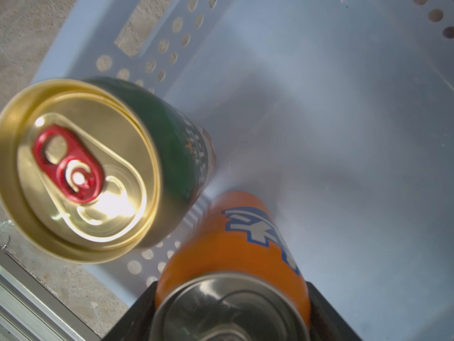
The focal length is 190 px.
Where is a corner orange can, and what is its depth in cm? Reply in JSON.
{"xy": [233, 256], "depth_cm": 6.8}
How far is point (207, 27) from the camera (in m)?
0.149
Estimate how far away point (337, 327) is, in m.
0.065
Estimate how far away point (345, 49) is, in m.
0.150
